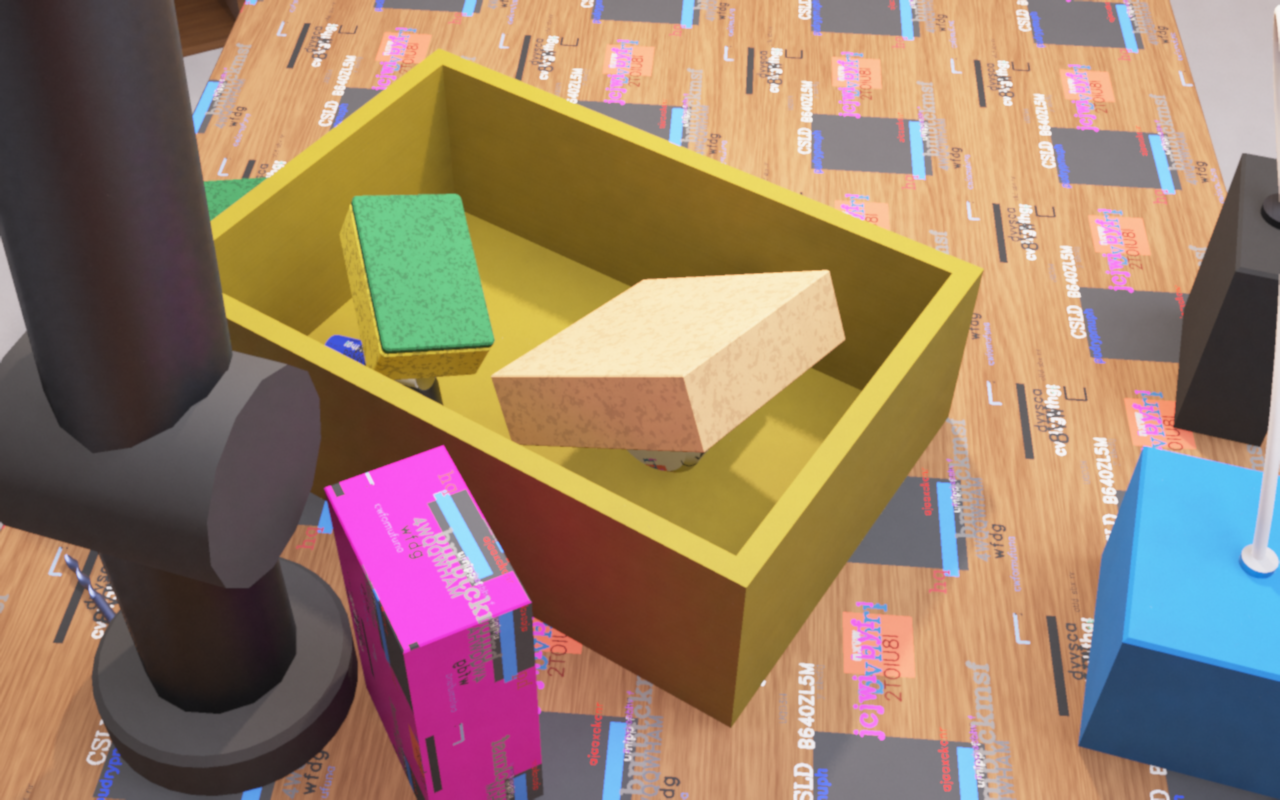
Input: Depth of the box at (440, 631) from the viewer (cm)? A rough figure will do. Say it as you would aloud.
Output: sixty-two centimetres
Input: At what distance from the camera does point (519, 707) appear (cm)? A rough figure will do. Say it as you would aloud.
Output: sixty-eight centimetres
Input: Check whether the distance from the camera to point (1139, 549) exceeds 60 centimetres. Return a boolean.
Output: true
Input: distance camera the sponge at (415, 286)
Measure in cm. A rough figure will do. Say it as you would aloud.
Output: eighty-four centimetres
